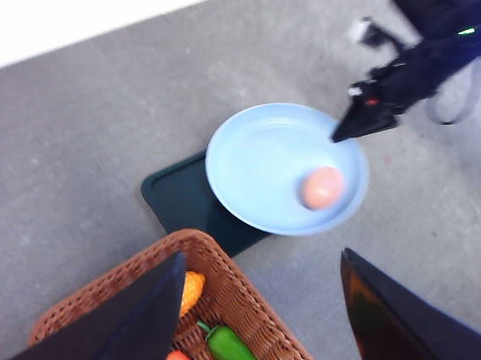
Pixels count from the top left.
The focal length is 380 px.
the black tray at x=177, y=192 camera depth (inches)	21
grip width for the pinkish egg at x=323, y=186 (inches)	3
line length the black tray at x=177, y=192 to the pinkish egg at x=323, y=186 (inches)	8
